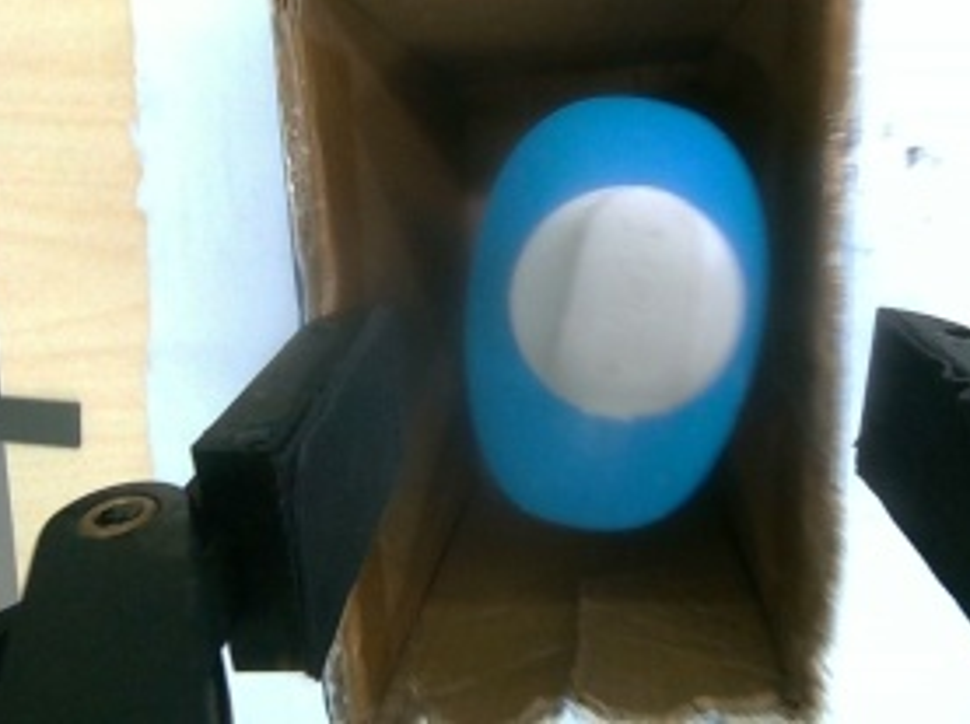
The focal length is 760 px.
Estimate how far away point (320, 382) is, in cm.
7.9
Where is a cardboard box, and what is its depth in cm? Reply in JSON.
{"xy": [485, 1], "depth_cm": 16.2}
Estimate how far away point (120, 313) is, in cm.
33.2
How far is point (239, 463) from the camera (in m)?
0.067
